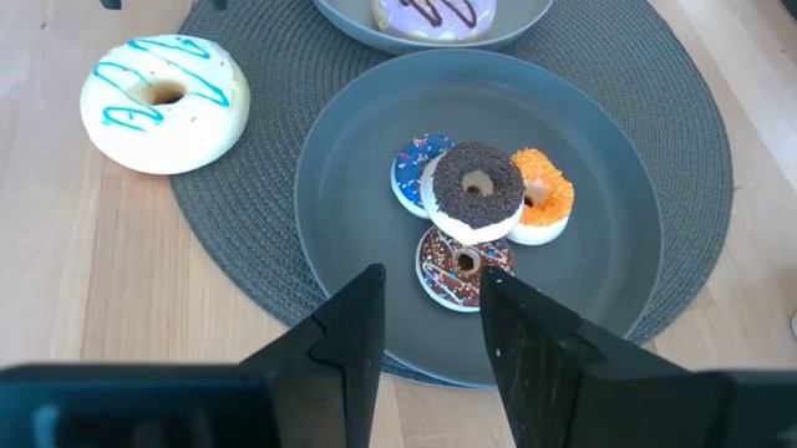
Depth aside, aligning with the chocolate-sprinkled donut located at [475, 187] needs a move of 26 mm right and 5 mm up.
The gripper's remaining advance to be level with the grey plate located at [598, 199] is 134 mm.
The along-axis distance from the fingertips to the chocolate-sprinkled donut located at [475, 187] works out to 89 mm.
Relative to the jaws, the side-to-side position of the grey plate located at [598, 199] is 109 mm right.
